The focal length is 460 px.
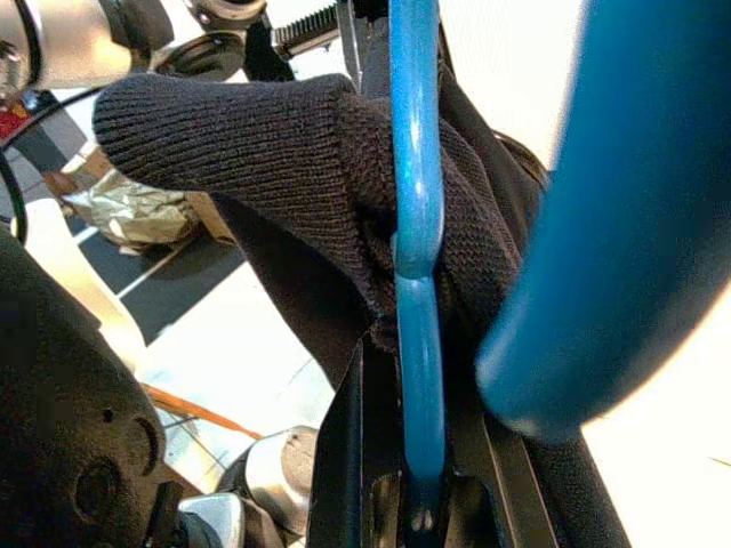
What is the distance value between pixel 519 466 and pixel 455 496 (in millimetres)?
11

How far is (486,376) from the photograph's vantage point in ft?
0.237

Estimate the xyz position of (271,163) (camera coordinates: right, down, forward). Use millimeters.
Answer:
(-14, -16, 70)

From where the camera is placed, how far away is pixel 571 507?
0.070 m

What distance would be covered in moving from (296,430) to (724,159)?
41.6 centimetres

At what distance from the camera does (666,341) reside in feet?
0.233

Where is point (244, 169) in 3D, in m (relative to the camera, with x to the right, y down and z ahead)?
(-0.018, -0.015, 0.071)

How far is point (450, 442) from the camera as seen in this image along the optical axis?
0.066m

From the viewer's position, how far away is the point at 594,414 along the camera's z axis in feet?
0.234

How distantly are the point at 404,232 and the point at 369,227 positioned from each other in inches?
0.40

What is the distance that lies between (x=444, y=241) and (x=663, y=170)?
0.030 m

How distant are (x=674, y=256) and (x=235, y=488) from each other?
0.418 m

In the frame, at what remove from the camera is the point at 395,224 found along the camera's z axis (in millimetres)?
71

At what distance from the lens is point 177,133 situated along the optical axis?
0.071 m

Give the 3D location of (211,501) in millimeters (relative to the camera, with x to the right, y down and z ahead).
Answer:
(-115, 175, 345)

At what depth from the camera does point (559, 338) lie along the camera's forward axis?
0.219 ft

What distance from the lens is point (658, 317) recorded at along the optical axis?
0.067 metres
